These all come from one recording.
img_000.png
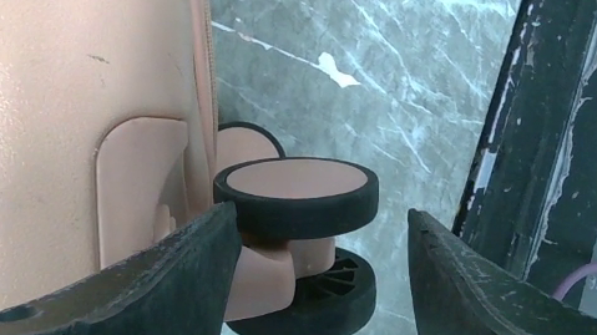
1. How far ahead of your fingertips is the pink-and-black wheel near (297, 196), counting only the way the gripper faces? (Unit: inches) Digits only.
0.4
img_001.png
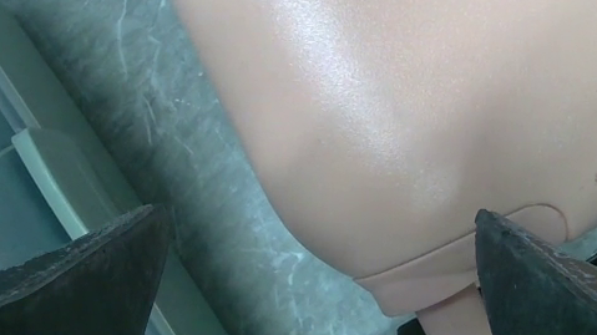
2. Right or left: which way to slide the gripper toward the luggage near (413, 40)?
right
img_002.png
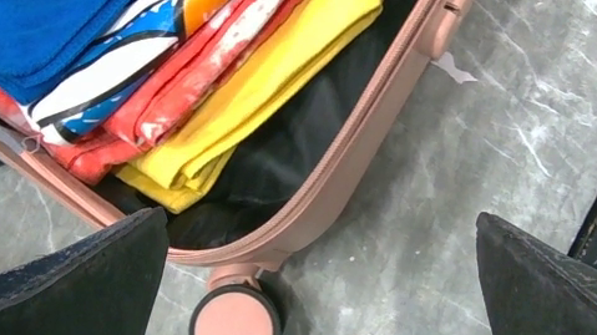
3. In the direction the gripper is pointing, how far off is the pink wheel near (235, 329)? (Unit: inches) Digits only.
1.6
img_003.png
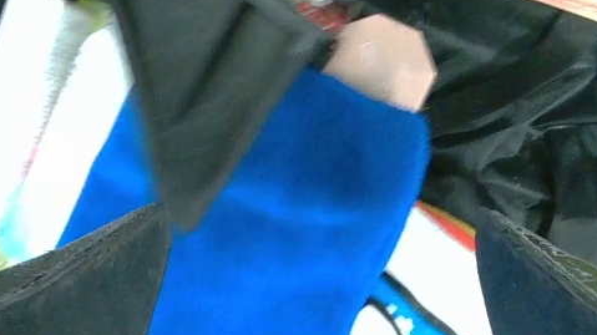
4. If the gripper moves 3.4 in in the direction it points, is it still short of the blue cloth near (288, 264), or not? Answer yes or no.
No.
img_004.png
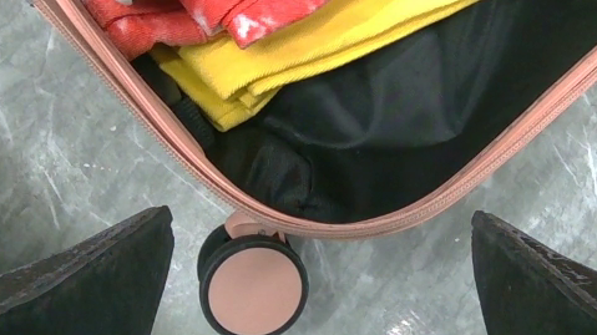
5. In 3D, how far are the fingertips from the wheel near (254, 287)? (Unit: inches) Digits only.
5.2
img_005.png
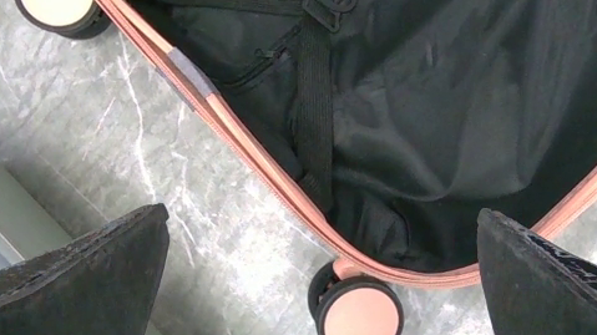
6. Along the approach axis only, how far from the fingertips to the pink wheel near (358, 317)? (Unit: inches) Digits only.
1.9
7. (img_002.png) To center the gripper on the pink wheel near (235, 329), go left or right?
left
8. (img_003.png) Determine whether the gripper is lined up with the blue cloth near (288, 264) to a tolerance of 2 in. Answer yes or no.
No.
